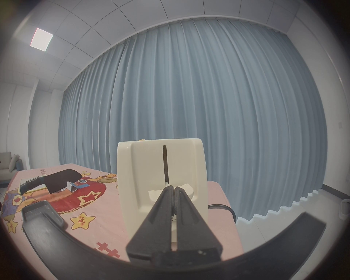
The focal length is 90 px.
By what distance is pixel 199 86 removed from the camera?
78.2 centimetres

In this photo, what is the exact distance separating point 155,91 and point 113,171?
39.98 inches

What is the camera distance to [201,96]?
2.522ft

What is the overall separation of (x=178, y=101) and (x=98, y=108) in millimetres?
1179

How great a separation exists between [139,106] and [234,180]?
3.797ft

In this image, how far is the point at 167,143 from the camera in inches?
4.51

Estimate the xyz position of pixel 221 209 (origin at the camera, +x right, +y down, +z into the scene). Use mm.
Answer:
(105, 157, 169)

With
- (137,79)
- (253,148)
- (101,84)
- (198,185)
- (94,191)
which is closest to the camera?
(198,185)

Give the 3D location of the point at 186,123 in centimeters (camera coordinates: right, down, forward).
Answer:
(9.9, -13.5, 78.3)

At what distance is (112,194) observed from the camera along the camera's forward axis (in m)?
0.245

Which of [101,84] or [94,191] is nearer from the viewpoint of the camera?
[94,191]

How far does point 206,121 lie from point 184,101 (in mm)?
257

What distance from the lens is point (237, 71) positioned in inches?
28.30

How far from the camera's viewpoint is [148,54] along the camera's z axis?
2.930 ft

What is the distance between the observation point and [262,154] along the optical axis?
2.211 feet

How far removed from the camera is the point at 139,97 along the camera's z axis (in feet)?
2.891

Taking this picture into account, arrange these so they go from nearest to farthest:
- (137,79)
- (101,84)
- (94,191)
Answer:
(94,191)
(137,79)
(101,84)

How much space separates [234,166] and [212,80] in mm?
823

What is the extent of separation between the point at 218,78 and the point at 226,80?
80mm

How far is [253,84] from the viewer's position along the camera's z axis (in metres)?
0.681

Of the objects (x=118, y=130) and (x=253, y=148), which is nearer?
(x=253, y=148)

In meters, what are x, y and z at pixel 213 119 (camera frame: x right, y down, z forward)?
(0.332, -0.177, 0.774)

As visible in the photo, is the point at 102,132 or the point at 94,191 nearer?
the point at 94,191
